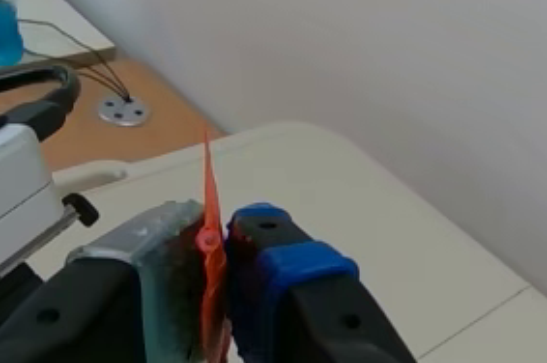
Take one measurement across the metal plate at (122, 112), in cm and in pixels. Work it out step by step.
Physical size ≈ 7.3 cm
Edge pixels: (97, 108), (149, 114)
Size in pixels = √((149 - 97)² + (114 - 108)²) = 52 px
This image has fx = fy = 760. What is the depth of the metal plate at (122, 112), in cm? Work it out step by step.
Depth = focal length × physical size / size in pixels = 760 × 7.3 / 52 = 106.7 cm
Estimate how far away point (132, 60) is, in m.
1.184
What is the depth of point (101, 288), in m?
0.096
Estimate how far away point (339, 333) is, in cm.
8.9
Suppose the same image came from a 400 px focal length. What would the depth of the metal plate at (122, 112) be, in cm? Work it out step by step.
Depth = focal length × physical size / size in pixels = 400 × 7.3 / 52 = 56.2 cm
